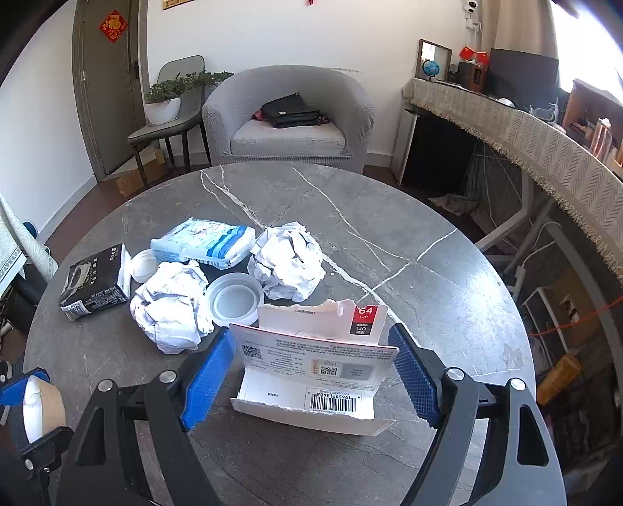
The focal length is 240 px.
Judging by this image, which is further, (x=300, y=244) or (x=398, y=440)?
(x=300, y=244)

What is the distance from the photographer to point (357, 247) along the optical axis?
0.660 feet

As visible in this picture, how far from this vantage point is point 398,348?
0.09 m

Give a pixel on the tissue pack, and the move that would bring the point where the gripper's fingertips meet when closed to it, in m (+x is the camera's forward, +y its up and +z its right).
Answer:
(205, 243), offset (0.021, 0.049, -0.073)

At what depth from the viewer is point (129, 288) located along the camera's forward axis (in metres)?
0.15

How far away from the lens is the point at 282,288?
0.14 metres

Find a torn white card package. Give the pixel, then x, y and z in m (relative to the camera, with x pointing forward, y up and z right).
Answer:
[312, 374], at (0.111, -0.056, 0.001)

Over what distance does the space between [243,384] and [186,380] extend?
0.186 ft

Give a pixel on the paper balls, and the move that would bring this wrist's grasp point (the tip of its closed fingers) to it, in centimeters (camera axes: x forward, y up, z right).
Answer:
(171, 308), offset (-1.3, 1.1, -7.9)

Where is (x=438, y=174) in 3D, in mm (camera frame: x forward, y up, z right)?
(1285, 553, 803)

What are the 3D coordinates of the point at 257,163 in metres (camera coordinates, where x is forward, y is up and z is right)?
(0.313, 0.141, -0.075)

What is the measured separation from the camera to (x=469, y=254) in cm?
20.3

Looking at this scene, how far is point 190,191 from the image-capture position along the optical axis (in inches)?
10.22

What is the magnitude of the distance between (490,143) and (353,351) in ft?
3.07

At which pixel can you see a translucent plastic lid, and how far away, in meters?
(234, 298), 0.157 meters

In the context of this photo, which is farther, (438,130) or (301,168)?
(438,130)

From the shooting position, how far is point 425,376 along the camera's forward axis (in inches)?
2.77

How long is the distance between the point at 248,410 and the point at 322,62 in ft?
5.21

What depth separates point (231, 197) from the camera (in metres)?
0.25

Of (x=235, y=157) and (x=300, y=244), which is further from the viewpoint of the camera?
(x=235, y=157)
